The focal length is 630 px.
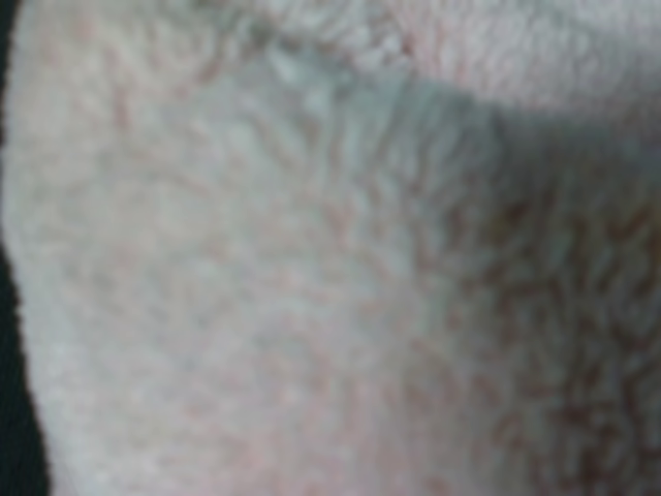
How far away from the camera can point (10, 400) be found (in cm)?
13.4
